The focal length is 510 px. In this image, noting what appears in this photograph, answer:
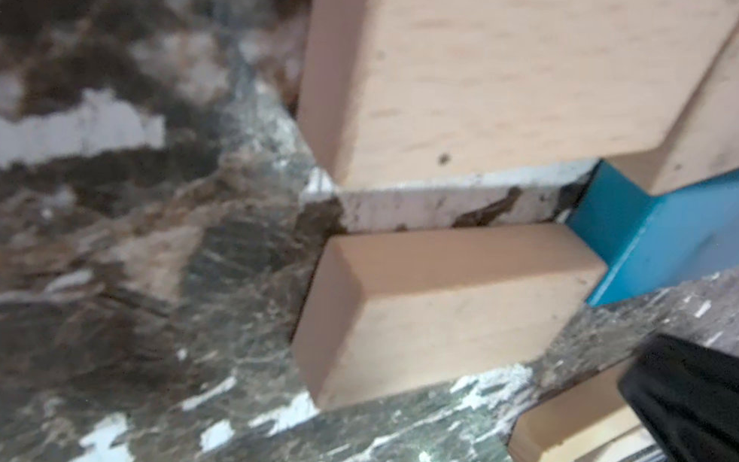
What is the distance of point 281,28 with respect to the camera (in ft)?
0.197

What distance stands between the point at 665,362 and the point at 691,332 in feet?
0.332

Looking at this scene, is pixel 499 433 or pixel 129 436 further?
pixel 499 433

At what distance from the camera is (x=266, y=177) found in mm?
73

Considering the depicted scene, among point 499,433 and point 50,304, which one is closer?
point 50,304

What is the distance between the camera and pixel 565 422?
188 mm

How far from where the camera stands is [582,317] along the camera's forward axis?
0.159 m

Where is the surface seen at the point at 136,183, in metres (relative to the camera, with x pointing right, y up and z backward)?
(-0.031, 0.006, -0.064)

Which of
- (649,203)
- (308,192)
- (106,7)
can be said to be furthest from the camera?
(649,203)

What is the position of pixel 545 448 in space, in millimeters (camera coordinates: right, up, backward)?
(59, -70, -183)

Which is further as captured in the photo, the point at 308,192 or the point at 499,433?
the point at 499,433

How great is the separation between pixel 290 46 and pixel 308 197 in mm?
24

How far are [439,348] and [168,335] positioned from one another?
4.9 centimetres

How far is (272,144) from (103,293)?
0.033 metres

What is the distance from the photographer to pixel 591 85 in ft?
0.227

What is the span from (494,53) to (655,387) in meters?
0.115

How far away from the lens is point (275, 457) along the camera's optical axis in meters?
0.128

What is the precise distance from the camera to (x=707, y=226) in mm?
115

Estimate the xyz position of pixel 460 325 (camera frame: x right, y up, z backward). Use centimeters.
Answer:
(1.6, -1.6, -9.6)

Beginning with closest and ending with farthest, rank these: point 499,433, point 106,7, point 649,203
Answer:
point 106,7 < point 649,203 < point 499,433

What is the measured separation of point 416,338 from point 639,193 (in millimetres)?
50

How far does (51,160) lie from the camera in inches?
2.23

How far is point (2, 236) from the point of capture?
0.195 feet
